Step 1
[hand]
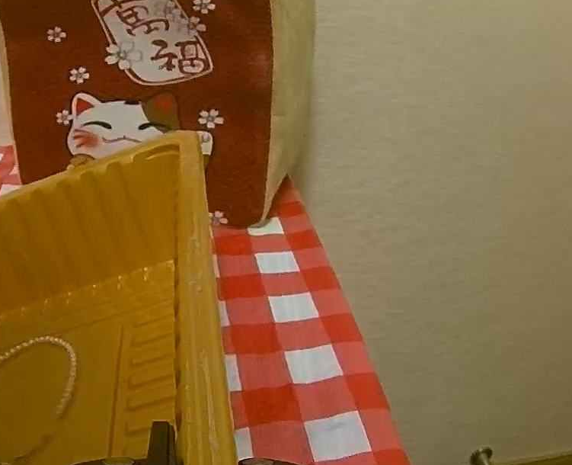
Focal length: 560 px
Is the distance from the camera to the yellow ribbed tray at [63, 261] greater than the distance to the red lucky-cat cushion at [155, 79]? no
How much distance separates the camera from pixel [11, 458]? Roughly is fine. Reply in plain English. Pixel [11, 458] sits about 194 millimetres away.
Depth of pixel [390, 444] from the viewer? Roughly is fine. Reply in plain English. I'd say 251 millimetres.
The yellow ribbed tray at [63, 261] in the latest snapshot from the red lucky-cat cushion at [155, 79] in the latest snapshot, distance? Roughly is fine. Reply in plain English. I get 169 millimetres.
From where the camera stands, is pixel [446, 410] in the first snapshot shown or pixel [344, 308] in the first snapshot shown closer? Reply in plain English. Pixel [344, 308] in the first snapshot shown is nearer.
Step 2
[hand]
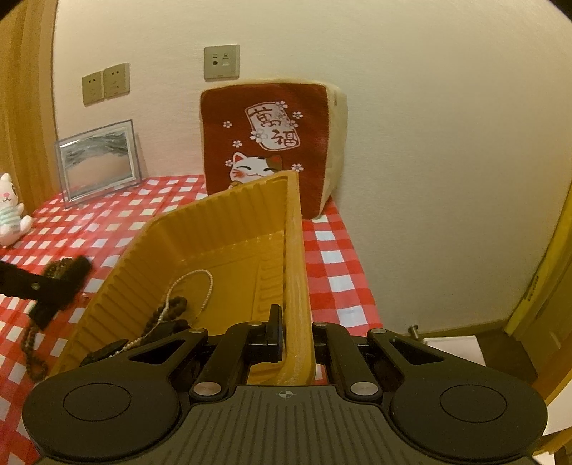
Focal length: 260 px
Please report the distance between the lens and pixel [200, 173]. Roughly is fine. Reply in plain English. It's 641 millimetres away.
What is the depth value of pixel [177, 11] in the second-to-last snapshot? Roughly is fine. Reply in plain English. Close to 379 millimetres.
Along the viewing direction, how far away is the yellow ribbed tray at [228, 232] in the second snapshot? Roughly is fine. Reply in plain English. It's roughly 326 millimetres from the lens.
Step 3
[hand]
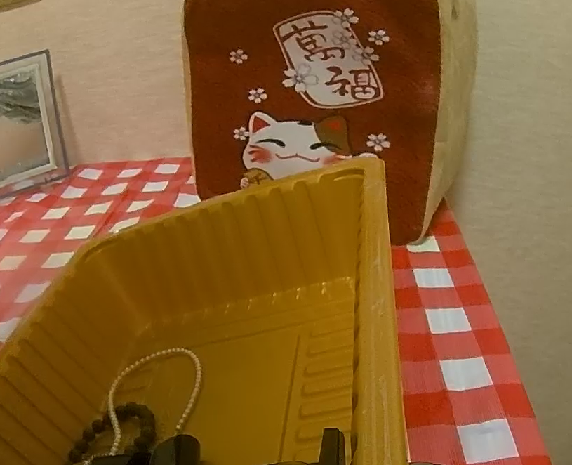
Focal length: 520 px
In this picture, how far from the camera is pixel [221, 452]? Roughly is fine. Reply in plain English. The camera is 201 millimetres from pixel [221, 452].
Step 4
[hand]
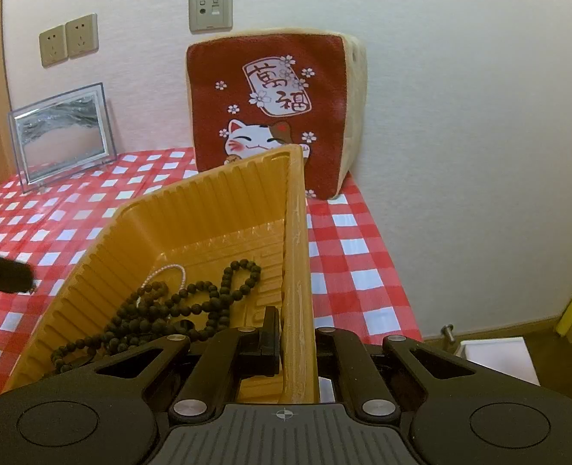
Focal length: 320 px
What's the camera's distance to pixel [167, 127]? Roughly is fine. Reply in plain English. Around 613 millimetres.
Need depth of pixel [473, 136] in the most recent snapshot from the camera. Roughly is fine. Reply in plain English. Close to 629 millimetres.
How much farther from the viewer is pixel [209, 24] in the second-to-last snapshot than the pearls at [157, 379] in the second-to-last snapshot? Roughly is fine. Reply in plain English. Pixel [209, 24] in the second-to-last snapshot sits 146 millimetres further back.
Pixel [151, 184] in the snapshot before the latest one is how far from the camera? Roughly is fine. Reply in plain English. The depth is 592 millimetres.
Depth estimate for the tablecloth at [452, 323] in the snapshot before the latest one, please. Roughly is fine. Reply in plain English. About 324 millimetres from the camera.
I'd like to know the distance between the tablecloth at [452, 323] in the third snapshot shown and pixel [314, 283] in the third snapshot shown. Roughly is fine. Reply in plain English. About 95 millimetres.
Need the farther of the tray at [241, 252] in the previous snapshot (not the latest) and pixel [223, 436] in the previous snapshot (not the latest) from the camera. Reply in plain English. The tray at [241, 252] in the previous snapshot (not the latest) is the farther one.
